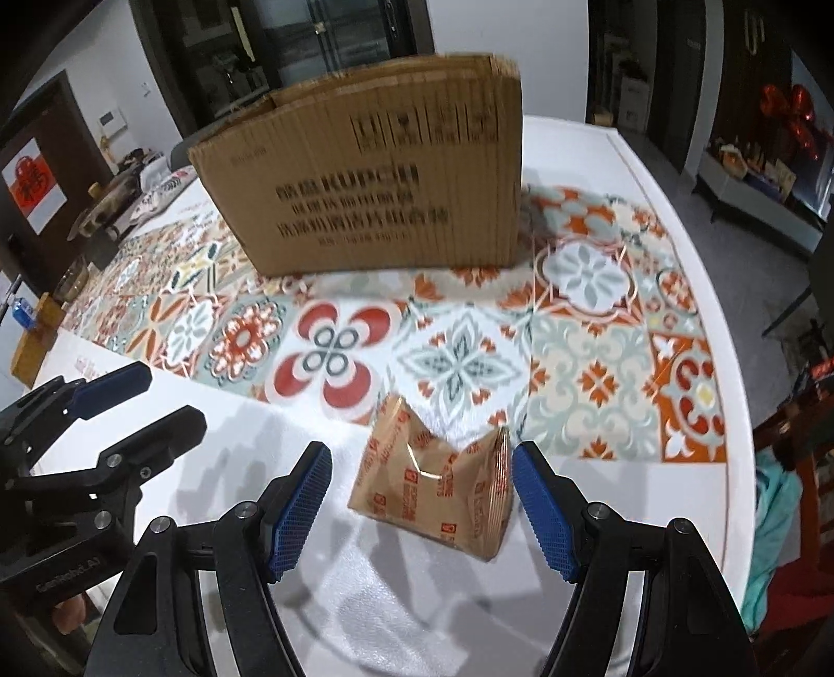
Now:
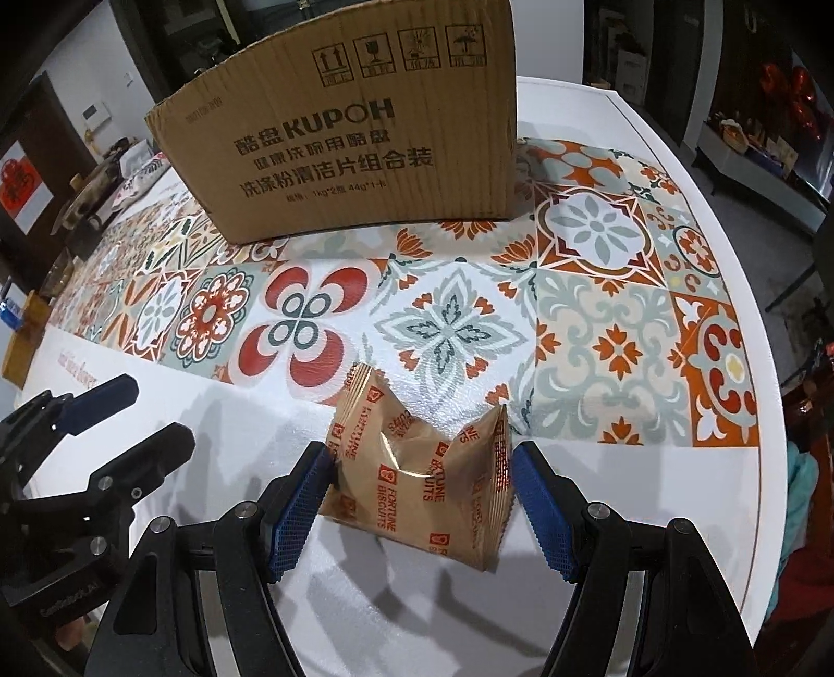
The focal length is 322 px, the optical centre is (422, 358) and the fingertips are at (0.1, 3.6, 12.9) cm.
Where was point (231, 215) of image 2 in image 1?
[264, 250]
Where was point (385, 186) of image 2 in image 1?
[407, 238]
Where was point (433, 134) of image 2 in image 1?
[451, 197]
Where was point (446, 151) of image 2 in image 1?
[461, 212]
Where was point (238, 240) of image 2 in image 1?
[268, 272]
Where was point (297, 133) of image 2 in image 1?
[333, 187]
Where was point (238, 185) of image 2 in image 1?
[275, 225]
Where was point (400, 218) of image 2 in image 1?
[417, 264]
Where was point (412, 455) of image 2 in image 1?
[430, 462]
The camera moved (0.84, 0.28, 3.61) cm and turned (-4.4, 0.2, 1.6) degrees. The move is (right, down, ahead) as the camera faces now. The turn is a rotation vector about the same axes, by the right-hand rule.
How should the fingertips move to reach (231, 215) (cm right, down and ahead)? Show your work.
Match in image 1: (264, 250)
Lens distortion: too large to triangulate
Depth by eye ≈ 19.8 cm
Right of the camera ≈ -14.7 cm
Down from the camera ≈ -11.0 cm
From the fingertips = (right, down, depth) - fingertips = (-14.7, -11.0, 19.8) - (0.1, 3.6, 12.9) = (-14.8, -14.6, 6.9) cm
Between the fingers? no
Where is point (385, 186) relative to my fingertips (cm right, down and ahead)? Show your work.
Match in image 1: (407, 238)
Lens distortion: too large to triangulate
Depth by eye ≈ 17.6 cm
Right of the camera ≈ -2.3 cm
Down from the camera ≈ -10.6 cm
From the fingertips = (right, down, depth) - fingertips = (-2.3, -10.6, 17.6) - (0.1, 3.6, 12.9) = (-2.4, -14.2, 4.7) cm
Between the fingers? no
